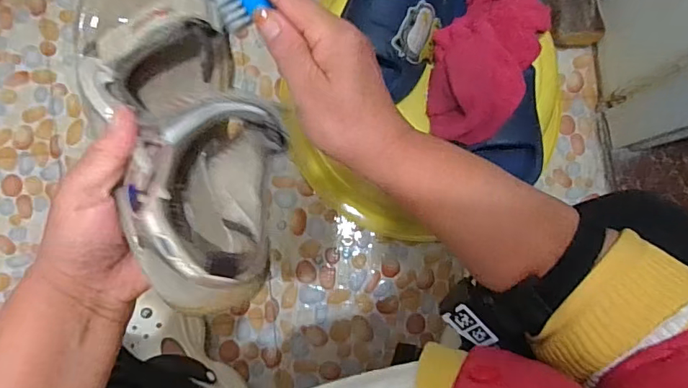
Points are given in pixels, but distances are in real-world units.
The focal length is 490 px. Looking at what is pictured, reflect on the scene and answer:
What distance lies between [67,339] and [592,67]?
0.812m

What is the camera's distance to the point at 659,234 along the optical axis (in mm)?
558

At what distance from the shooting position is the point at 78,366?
313 millimetres

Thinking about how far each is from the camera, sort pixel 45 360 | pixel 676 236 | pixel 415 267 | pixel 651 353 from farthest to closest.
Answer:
1. pixel 415 267
2. pixel 676 236
3. pixel 45 360
4. pixel 651 353

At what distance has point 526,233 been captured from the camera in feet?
0.917

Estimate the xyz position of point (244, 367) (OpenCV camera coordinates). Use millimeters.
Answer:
(-154, 274, 781)

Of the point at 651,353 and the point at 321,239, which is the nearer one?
the point at 651,353

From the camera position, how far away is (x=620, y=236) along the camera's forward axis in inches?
11.40

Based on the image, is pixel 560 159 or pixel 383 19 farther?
pixel 560 159

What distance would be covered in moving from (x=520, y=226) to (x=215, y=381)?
1.891 ft

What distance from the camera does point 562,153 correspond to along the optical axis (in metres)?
0.791

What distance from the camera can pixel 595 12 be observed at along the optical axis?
2.485ft

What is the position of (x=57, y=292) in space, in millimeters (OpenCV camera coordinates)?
(-166, 58, 306)

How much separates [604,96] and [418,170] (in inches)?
25.07

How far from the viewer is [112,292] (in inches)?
12.69

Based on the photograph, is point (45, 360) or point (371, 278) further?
point (371, 278)

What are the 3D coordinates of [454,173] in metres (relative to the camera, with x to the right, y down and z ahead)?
(0.070, -0.013, 0.299)

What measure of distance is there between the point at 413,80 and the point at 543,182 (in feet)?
1.057

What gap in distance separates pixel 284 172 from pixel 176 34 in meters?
0.530

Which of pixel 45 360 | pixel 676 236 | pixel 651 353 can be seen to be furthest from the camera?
pixel 676 236

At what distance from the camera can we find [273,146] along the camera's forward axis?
0.910 feet

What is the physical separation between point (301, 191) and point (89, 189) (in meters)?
0.517

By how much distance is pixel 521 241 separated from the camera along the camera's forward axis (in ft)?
0.925
